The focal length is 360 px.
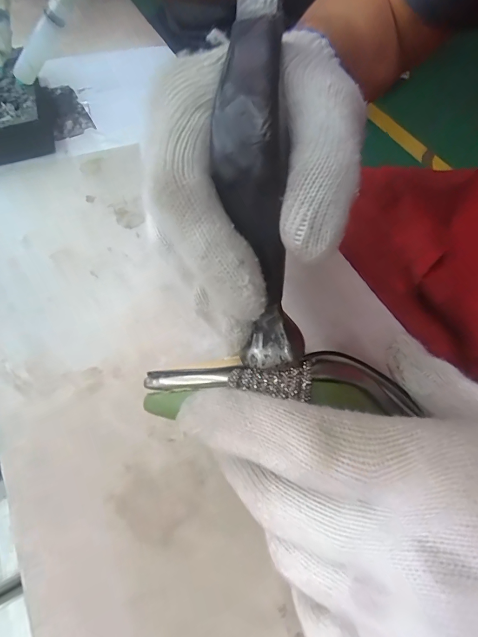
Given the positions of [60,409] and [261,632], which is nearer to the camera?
[261,632]

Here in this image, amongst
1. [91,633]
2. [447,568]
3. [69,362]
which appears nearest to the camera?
[447,568]

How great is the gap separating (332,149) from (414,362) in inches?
4.26

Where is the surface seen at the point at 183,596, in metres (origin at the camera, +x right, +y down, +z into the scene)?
(-0.026, 0.126, 0.180)

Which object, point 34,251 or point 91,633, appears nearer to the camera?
point 91,633

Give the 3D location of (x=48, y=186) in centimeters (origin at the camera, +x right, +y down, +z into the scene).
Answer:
(-15.9, -11.1, 28.2)

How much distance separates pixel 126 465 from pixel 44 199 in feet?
0.699

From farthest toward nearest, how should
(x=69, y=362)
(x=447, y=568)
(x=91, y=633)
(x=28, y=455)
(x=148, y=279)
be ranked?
(x=148, y=279), (x=69, y=362), (x=28, y=455), (x=91, y=633), (x=447, y=568)

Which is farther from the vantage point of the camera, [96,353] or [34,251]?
[34,251]

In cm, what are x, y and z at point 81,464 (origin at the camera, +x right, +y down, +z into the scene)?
(-8.4, 7.6, 19.9)

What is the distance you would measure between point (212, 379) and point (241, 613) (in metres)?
0.110

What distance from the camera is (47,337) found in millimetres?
226

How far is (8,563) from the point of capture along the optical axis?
0.224m

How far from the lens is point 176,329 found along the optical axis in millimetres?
236

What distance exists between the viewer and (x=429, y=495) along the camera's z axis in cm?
10.8

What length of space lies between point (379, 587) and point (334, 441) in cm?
4.4

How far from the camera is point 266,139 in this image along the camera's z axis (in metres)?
0.104

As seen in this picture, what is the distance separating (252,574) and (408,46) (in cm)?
40.0

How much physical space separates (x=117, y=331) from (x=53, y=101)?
0.893 feet

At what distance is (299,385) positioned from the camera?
0.148 meters

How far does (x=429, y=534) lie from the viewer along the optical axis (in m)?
0.108

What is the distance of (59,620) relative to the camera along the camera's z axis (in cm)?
17.3

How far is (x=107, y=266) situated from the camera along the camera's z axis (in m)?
0.252
